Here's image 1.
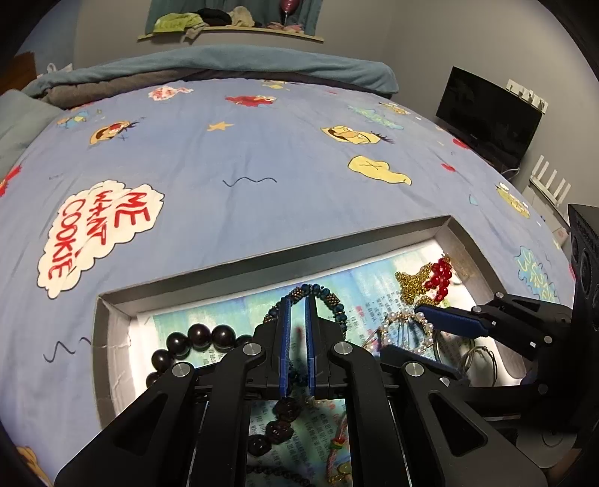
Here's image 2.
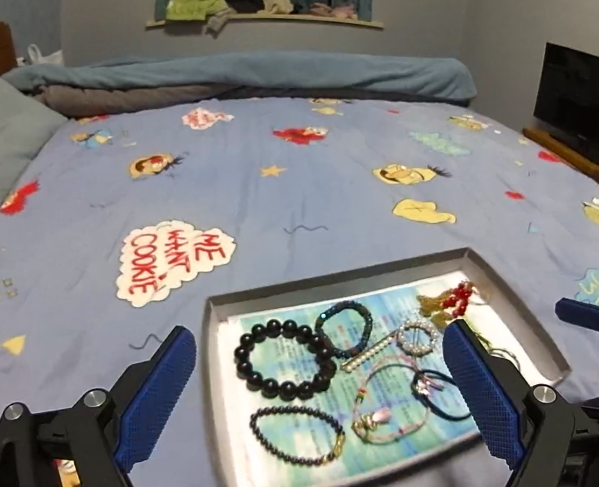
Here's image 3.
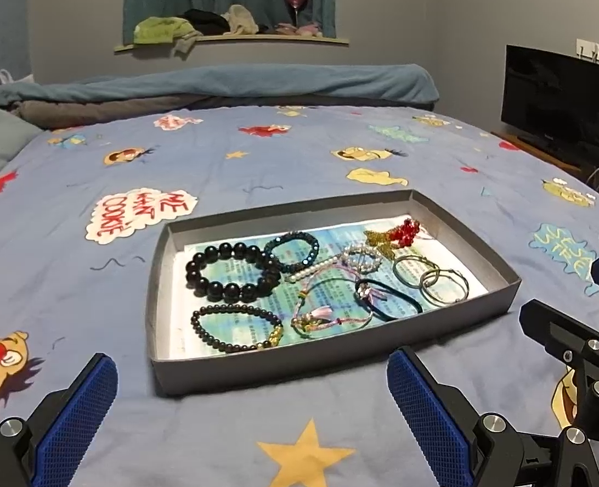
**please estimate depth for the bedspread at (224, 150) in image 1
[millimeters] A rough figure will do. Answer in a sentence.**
It's 281 mm away.

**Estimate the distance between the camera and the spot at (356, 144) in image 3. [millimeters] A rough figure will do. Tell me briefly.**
713 mm or so.

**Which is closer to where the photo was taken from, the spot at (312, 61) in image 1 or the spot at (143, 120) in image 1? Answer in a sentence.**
The nearer one is the spot at (143, 120) in image 1.

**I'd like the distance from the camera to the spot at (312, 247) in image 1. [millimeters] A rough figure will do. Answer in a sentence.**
The camera is 146 mm from the spot at (312, 247) in image 1.

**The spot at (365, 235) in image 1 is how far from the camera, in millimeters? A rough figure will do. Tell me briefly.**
161 mm.

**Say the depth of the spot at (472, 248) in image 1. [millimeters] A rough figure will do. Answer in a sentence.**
I'd say 175 mm.

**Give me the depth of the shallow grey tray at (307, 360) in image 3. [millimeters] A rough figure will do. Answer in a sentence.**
That's 203 mm.

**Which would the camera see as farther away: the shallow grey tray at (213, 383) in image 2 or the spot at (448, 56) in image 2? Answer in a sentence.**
I think the spot at (448, 56) in image 2.

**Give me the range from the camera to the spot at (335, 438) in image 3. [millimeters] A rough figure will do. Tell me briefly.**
About 170 mm from the camera.

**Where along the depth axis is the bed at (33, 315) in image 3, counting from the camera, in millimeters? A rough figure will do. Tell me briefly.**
Around 234 mm.

